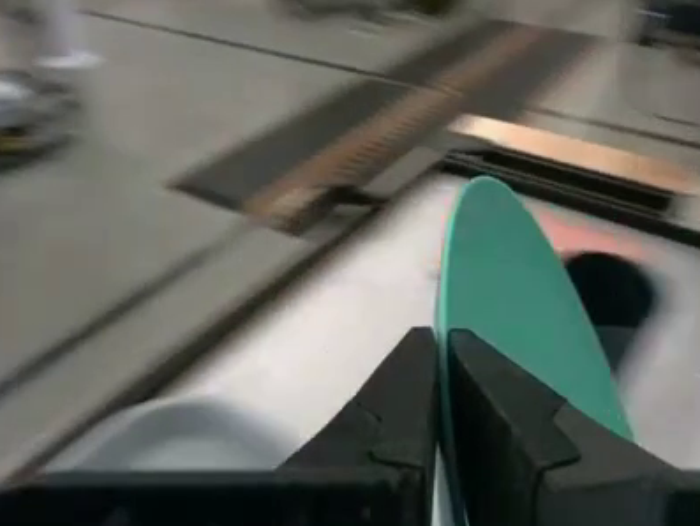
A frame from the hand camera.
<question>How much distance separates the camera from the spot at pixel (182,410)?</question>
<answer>About 43 cm</answer>
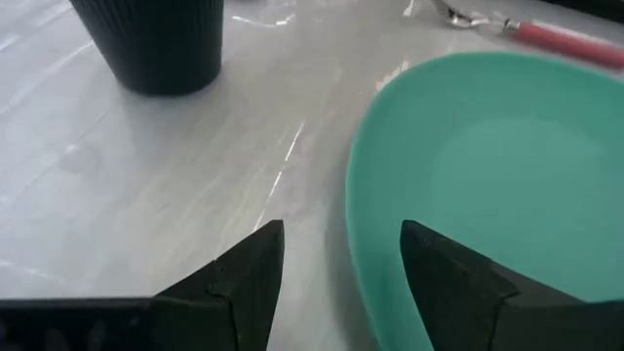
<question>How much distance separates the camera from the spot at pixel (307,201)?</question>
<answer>About 14 cm</answer>
